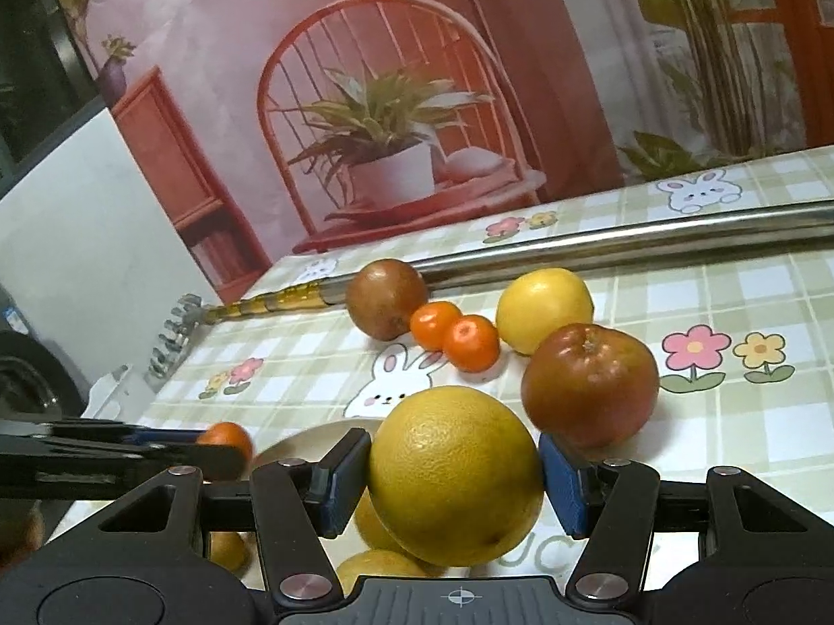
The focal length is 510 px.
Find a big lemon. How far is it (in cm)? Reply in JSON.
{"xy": [453, 463], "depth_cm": 11.8}
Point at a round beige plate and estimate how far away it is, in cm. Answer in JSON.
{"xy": [308, 444], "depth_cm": 30.8}
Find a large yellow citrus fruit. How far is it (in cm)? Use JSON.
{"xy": [375, 563], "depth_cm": 18.7}
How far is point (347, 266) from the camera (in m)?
0.601
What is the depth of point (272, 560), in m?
0.063
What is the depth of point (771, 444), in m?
0.198
